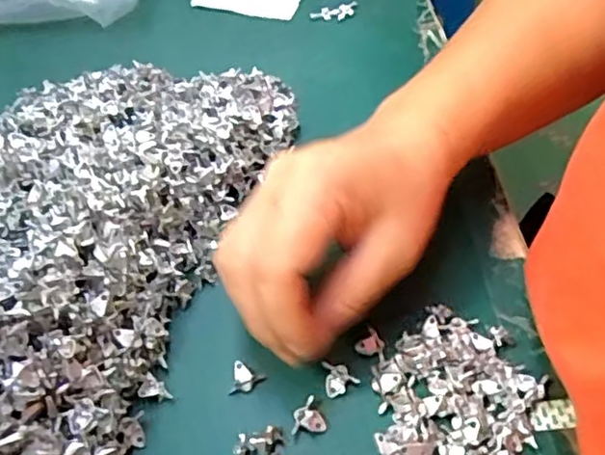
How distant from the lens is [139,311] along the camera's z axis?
300mm

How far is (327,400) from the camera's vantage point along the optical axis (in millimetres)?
284

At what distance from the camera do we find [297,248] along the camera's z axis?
0.24 metres

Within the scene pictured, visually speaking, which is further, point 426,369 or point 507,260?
point 507,260

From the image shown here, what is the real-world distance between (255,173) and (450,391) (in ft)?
0.53

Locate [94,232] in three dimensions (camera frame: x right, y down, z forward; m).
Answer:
(-0.097, 0.002, 0.296)

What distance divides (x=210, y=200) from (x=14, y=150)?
0.344 ft

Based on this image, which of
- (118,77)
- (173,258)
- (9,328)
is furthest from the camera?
(118,77)

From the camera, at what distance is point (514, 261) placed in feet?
1.06

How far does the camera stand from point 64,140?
1.112ft

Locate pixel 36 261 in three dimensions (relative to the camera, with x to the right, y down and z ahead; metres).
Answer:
(-0.115, 0.015, 0.272)

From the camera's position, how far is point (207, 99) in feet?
1.25

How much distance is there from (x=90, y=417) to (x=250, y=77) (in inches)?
8.92

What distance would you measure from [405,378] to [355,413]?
2.7cm

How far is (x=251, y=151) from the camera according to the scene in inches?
14.16

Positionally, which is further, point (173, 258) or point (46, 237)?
point (173, 258)

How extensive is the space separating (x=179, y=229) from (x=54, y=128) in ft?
0.30

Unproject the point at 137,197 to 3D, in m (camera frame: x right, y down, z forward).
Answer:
(-0.080, -0.015, 0.306)

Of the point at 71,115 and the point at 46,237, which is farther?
the point at 71,115

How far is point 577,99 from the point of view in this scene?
33.8cm

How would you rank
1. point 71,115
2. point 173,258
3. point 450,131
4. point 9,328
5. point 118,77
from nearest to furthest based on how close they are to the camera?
point 9,328, point 450,131, point 173,258, point 71,115, point 118,77

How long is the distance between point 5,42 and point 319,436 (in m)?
0.36

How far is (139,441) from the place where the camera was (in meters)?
0.28
